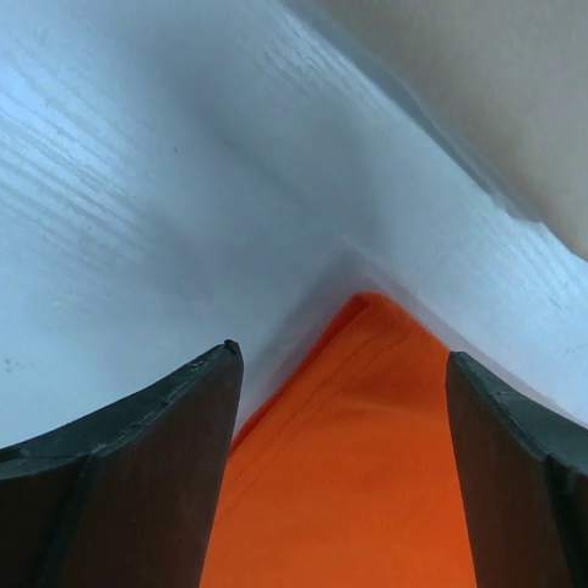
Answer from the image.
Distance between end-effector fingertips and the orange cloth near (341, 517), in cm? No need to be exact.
10 centimetres
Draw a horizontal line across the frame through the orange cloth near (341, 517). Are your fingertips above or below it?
above
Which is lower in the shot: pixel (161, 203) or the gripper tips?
the gripper tips
